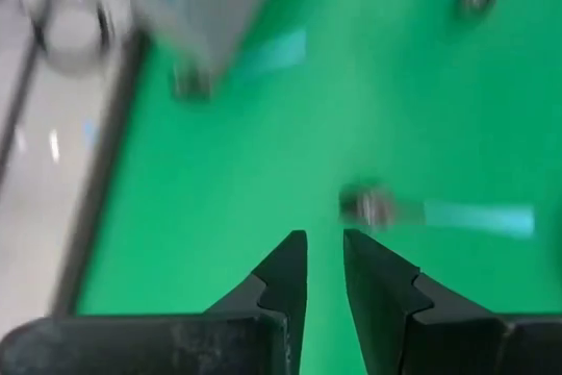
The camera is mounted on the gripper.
<question>From the jaws, how far left or right is the thin dark strip at <70, 282> (mm)? Number only. Count left as positive.</question>
<answer>+285</answer>
<question>how far ahead of the gripper tips is the thin dark strip at <70, 282> along its axis
Answer in mm. Number only.</question>
<answer>245</answer>
